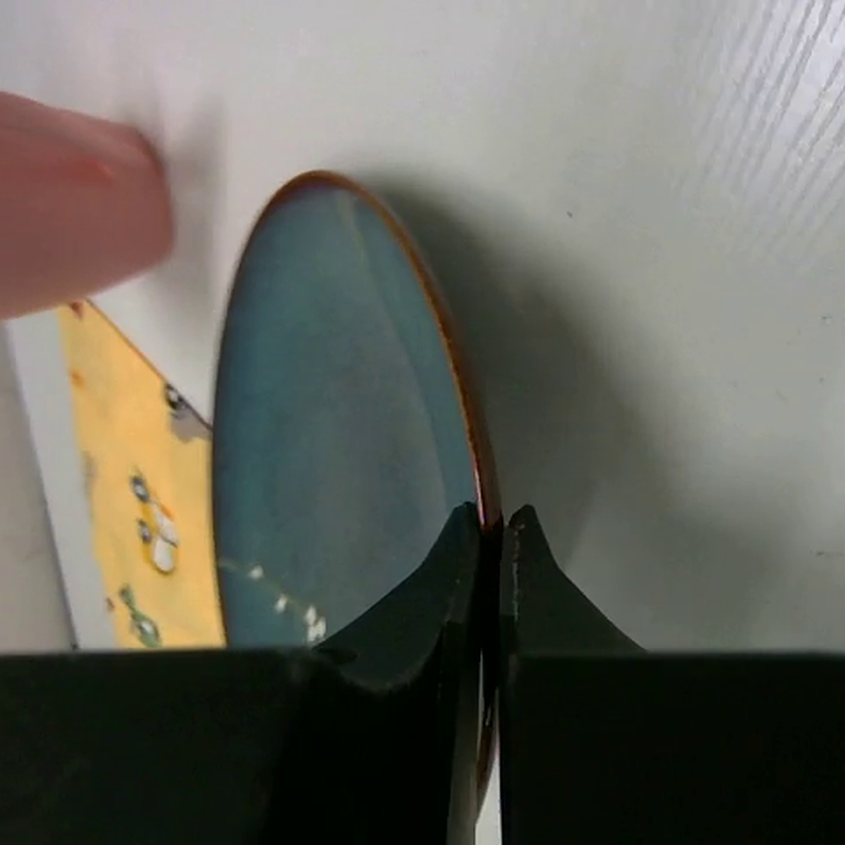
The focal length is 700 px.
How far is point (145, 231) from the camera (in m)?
0.281
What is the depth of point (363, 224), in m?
0.177
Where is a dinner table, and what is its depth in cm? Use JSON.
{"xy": [805, 264], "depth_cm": 13.3}
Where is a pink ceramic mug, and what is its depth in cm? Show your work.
Location: (48, 203)
Opposite edges: (67, 111), (67, 301)
Apparent size = 301 − 111 = 190 px
Physical size ≈ 7.2 cm
Distance = focal length × physical size / apparent size = 700 × 7.2 / 190 = 26.5 cm
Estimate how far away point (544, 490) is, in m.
0.198
